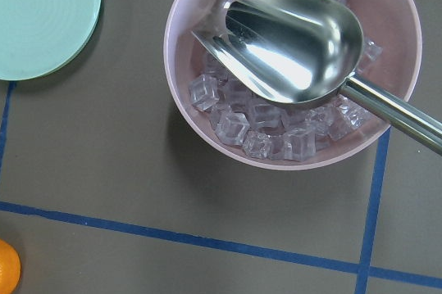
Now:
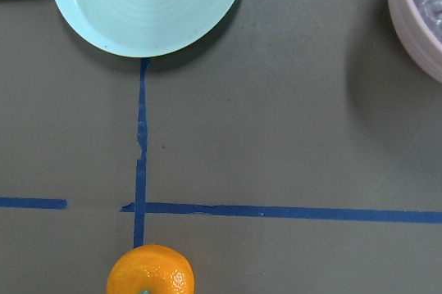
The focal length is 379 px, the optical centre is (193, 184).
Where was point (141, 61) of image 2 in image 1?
[9, 82]
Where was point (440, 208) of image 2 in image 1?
[227, 238]
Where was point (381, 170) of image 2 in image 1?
[185, 200]
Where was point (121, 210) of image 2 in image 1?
out of view
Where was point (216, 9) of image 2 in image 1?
[72, 48]
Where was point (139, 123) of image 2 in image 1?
[0, 133]
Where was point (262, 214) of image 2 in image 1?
[86, 223]
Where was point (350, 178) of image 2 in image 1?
[160, 203]
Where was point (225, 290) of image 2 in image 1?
[47, 282]
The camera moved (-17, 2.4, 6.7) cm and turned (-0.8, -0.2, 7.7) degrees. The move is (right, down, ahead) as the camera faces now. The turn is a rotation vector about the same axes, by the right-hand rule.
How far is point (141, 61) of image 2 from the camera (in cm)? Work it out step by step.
Match in image 1: (9, 82)
Lens distortion: small
Corrected for the turn = (9, 82) rotated by (0.8, 0.2, -7.7) degrees = (-2, 102)
Shift in x = -2 - 141 = -143 px
Pixels from centre = -2 - 193 = -195 px
Depth = (focal length * move right - pixels from centre * move ahead) / shift = (379 * (-17) - (-195) * 6.7) / (-143) = (-6443 - (-1306.5)) / (-143) = -5136.5 / (-143) = 35.9 cm
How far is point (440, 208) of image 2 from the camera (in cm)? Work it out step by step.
Match in image 1: (227, 238)
Lens distortion: small
Corrected for the turn = (227, 238) rotated by (0.8, 0.2, -7.7) degrees = (235, 228)
Shift in x = 235 - 440 = -205 px
Pixels from centre = 235 - 193 = 42 px
Depth = (focal length * move right - pixels from centre * move ahead) / shift = (379 * (-17) - 42 * 6.7) / (-205) = (-6443 - 281.4) / (-205) = -6724.4 / (-205) = 32.8 cm
